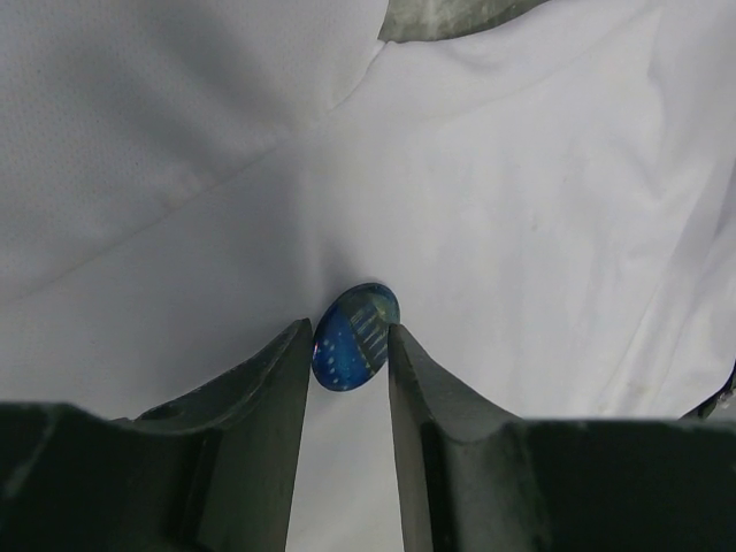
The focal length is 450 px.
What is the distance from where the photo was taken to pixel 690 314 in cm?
38.4

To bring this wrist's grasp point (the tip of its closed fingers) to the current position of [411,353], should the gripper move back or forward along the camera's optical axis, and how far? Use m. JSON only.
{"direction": "back", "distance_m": 0.037}

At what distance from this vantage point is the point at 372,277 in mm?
167

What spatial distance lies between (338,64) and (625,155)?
178mm

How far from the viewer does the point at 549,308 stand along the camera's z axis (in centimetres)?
24.7

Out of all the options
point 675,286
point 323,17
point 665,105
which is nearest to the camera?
point 323,17

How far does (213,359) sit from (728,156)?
0.367 meters

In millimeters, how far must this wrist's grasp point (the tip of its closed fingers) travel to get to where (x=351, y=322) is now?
13

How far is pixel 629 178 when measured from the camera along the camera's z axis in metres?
0.247

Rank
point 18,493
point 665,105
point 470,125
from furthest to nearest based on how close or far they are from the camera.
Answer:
point 665,105, point 470,125, point 18,493

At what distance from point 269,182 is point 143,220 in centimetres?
3.6

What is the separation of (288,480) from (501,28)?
0.165 metres

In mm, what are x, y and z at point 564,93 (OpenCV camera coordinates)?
(85, -80, 193)

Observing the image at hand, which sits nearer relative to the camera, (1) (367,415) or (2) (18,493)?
(2) (18,493)

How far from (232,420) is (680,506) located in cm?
5.9

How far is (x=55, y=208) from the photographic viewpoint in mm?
104

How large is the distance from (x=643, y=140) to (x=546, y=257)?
0.287ft

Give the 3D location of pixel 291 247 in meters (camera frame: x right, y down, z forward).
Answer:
(-0.024, -0.010, 0.144)

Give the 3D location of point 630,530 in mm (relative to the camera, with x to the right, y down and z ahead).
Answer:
(17, 17, 29)

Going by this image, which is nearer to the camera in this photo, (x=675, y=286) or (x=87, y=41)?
(x=87, y=41)

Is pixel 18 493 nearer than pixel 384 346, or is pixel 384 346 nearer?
pixel 18 493

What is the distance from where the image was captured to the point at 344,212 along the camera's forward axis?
150 mm

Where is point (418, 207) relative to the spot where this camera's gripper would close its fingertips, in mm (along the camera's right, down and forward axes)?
(25, -44, 19)

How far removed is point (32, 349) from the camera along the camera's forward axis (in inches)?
4.41

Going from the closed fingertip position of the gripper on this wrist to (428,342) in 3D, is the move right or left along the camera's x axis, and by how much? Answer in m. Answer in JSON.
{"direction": "right", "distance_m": 0.033}

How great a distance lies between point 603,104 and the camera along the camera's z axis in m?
0.210

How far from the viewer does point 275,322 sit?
0.150m
